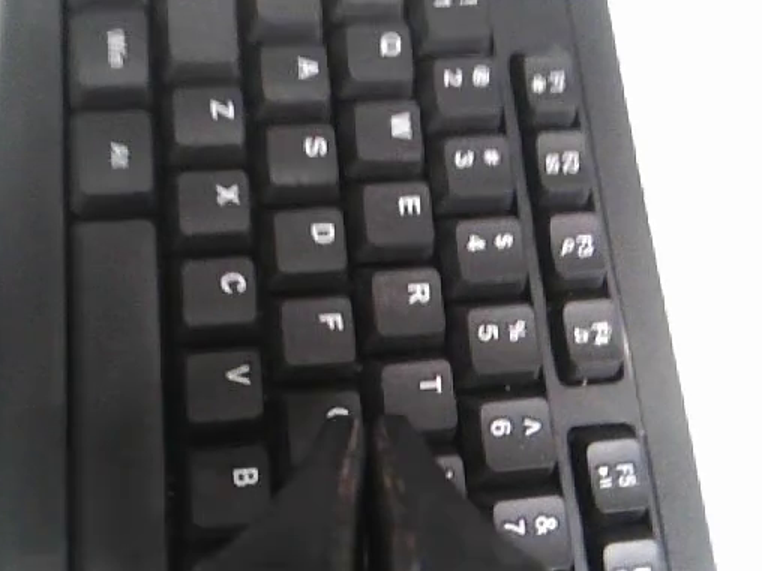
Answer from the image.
Prompt: How big a vertical shift, in the end effector's frame, aims the gripper at the keyboard located at x=288, y=200? Measure in mm.
Response: I'd say 39 millimetres up.

Prompt: Starting from the current fingertip position, how should the arm move in the gripper frame to reach the space bar located at x=117, y=567? Measure in mm.
Response: The space bar located at x=117, y=567 is 45 millimetres to the left, 19 millimetres down and 9 millimetres forward.

Prompt: How much farther forward along the tool axis is the keyboard located at x=288, y=200 than the fingertips? Measure in mm.
Response: Estimated 52 millimetres.

Prompt: I need to center on the keyboard located at x=288, y=200. Shift left or right?
Response: From what I can see, left.

